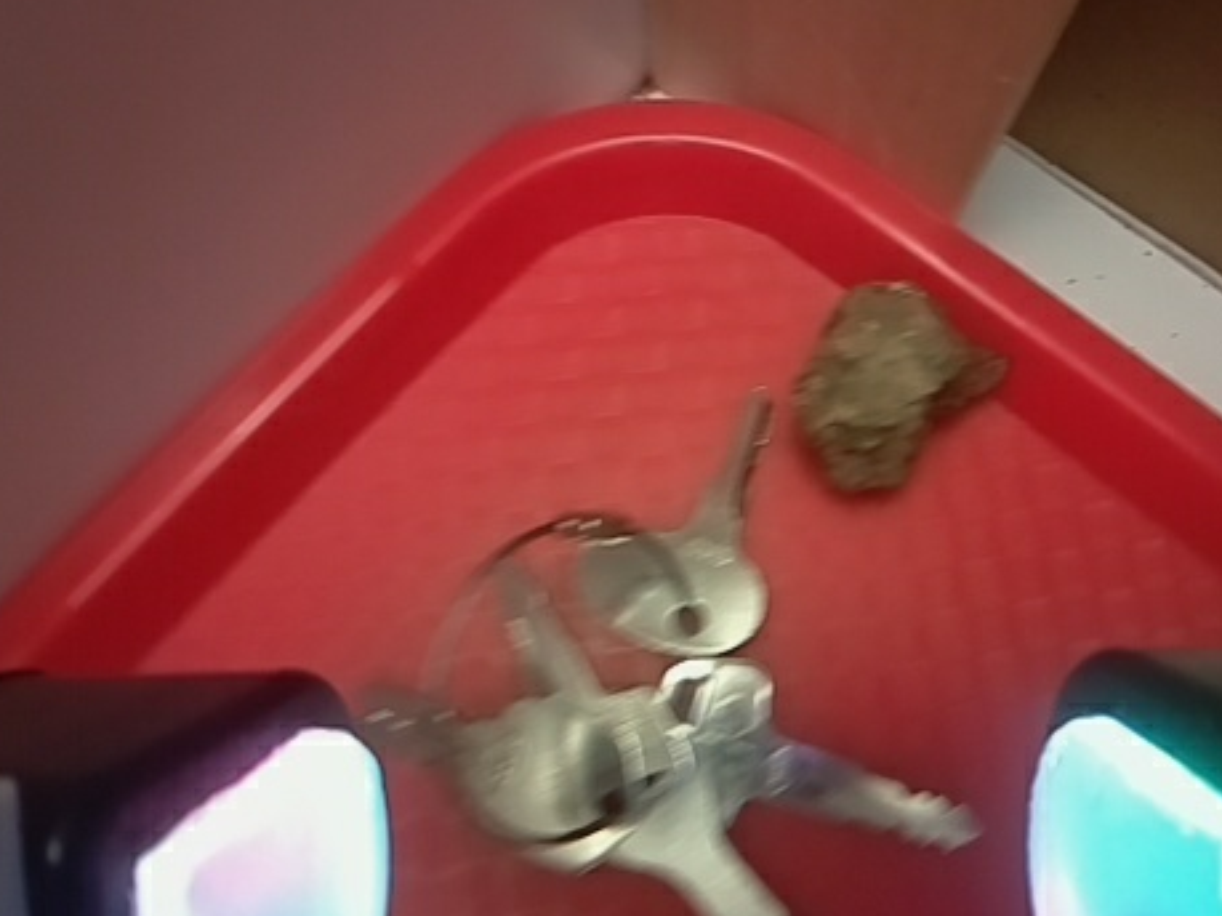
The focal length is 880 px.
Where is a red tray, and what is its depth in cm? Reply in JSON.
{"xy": [547, 350], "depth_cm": 17.9}
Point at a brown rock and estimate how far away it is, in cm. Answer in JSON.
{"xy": [890, 366], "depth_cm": 14.4}
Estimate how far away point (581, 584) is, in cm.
16.1
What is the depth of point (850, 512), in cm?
16.7
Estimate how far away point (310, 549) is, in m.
0.166
